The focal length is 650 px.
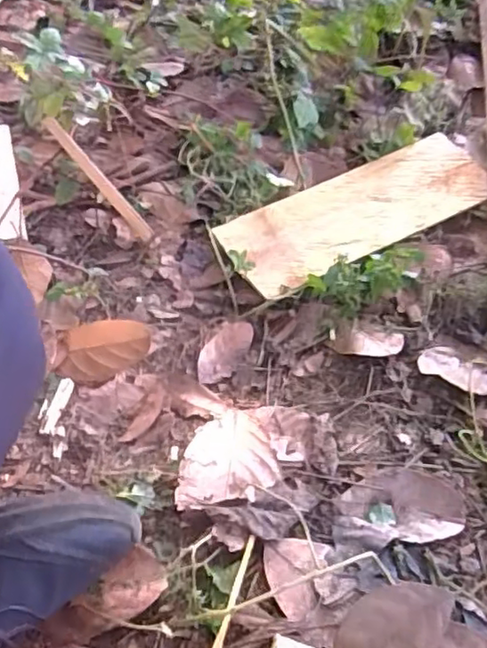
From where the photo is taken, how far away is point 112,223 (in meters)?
0.722

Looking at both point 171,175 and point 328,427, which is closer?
point 328,427

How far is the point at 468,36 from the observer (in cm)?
93.5

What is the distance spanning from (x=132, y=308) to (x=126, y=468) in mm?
180

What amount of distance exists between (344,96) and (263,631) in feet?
2.158

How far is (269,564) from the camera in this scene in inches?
18.85

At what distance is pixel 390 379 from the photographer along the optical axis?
595mm

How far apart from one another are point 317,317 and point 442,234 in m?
0.176

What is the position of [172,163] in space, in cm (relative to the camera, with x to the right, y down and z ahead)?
(-8.5, -19.1, 77.3)

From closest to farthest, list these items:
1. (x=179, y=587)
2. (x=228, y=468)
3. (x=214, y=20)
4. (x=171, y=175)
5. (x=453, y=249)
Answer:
(x=179, y=587) → (x=228, y=468) → (x=453, y=249) → (x=171, y=175) → (x=214, y=20)

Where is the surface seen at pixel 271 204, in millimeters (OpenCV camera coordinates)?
(31, -131, 715)

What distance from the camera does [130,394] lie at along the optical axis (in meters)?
0.592

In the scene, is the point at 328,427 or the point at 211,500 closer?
the point at 211,500

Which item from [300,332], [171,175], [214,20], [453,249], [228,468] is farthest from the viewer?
[214,20]

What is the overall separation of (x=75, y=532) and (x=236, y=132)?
0.495 meters

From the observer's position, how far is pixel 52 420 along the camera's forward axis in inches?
22.50

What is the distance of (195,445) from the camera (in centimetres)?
54.5

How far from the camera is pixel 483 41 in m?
0.901

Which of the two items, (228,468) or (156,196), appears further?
(156,196)

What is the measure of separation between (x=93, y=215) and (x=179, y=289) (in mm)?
149

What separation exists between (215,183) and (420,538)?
407 mm

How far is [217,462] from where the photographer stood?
53.7cm

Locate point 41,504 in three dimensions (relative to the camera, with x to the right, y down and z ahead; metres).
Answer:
(-0.133, 0.119, 0.417)
